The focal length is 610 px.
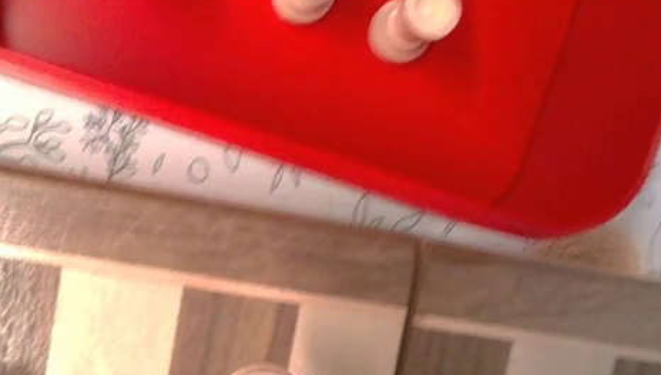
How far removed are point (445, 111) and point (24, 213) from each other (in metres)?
0.12

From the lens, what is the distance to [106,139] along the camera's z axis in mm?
167

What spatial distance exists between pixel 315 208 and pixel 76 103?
0.07 metres

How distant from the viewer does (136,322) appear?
0.15 m

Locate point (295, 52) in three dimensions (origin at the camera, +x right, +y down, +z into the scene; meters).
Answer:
(-0.010, -0.038, 0.173)

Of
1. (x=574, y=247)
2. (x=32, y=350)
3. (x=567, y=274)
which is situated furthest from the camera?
(x=574, y=247)

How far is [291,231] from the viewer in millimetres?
152

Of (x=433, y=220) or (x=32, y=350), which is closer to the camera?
(x=32, y=350)

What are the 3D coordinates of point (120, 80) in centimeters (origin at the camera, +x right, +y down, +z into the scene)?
(-5.8, -2.9, 16.4)

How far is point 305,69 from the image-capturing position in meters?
0.17

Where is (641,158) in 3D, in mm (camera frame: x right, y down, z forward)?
(64, -6, 135)

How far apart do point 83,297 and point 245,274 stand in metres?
0.04

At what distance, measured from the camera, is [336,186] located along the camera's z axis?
0.18 meters

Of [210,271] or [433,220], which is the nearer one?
[210,271]

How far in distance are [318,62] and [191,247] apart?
2.53 inches

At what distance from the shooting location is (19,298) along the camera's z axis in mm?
141

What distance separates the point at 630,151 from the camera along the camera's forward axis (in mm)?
140

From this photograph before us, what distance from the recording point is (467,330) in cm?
16.2

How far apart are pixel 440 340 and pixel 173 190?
84mm

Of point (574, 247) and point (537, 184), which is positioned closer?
point (537, 184)

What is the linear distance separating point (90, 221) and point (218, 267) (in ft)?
0.11

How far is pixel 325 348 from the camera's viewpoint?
0.15m

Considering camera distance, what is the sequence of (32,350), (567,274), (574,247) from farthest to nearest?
(574,247) > (567,274) > (32,350)
